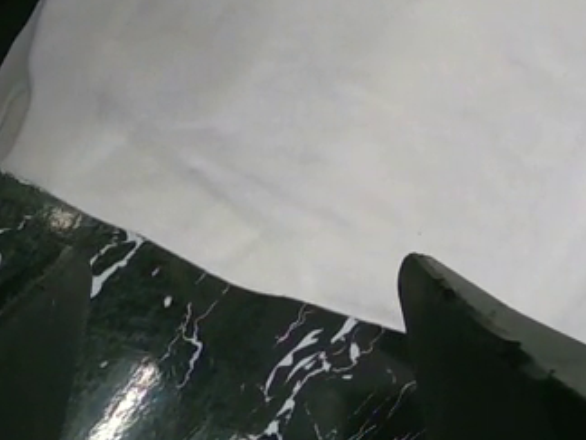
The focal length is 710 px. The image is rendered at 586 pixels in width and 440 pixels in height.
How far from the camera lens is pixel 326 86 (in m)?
0.21

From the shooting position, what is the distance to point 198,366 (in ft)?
0.86

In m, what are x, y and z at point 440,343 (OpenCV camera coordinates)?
(0.025, 0.021, 0.125)

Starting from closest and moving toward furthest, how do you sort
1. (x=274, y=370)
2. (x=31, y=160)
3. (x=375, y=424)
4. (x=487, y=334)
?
(x=487, y=334), (x=31, y=160), (x=274, y=370), (x=375, y=424)

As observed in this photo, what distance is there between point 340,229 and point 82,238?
0.09 meters

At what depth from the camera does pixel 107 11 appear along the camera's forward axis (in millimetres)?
157

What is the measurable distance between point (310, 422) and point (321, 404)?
1.2cm

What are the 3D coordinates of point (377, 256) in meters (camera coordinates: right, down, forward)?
(0.032, 0.014, 0.276)

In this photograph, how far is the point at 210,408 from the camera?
0.28m

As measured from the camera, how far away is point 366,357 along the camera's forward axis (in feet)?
1.06

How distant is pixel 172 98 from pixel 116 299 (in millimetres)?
71

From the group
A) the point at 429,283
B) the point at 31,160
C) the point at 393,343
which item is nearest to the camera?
the point at 429,283

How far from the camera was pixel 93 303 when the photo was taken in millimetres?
214

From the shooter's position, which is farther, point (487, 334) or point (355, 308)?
point (355, 308)

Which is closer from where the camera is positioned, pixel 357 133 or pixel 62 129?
pixel 62 129

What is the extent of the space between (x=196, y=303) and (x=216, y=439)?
85mm

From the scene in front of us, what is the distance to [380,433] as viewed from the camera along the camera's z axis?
1.242 feet

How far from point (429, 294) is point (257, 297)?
0.426ft

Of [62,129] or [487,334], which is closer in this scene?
[487,334]

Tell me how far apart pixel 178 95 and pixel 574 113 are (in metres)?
0.18

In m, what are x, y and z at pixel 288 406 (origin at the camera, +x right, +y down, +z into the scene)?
(-0.002, 0.081, 0.312)

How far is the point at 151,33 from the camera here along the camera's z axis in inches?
6.58

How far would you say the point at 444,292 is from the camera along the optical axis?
0.12 m
